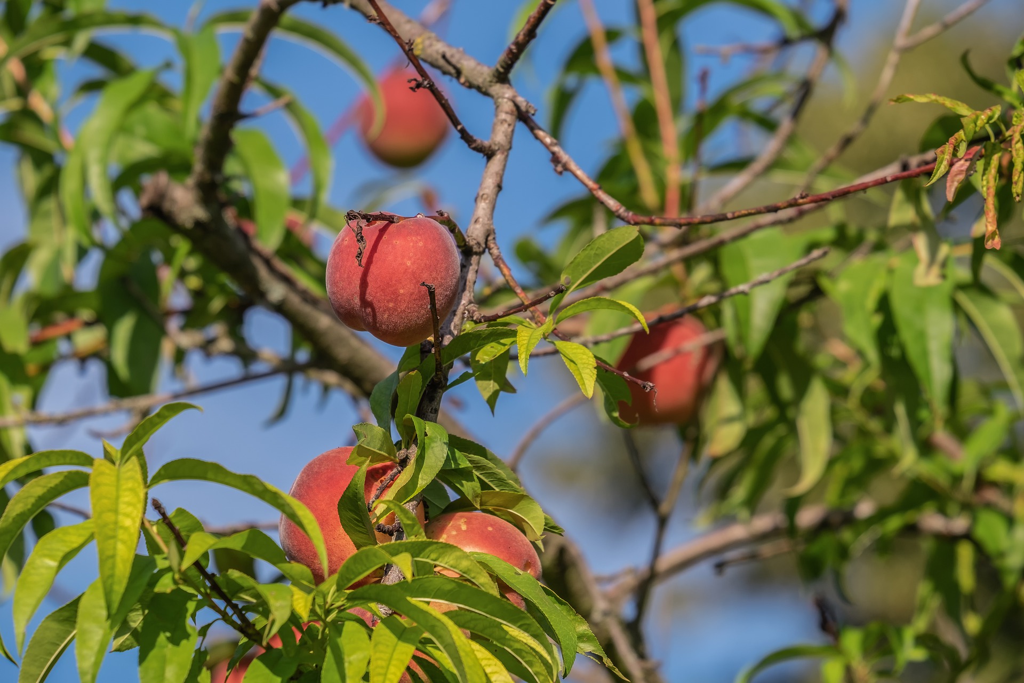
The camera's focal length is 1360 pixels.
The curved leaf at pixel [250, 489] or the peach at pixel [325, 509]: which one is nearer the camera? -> The curved leaf
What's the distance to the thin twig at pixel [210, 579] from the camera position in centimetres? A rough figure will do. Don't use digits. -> Sixty-six centimetres
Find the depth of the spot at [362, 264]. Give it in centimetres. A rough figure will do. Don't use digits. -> Seventy-four centimetres
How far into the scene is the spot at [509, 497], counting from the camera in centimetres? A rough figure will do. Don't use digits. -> Seventy-five centimetres
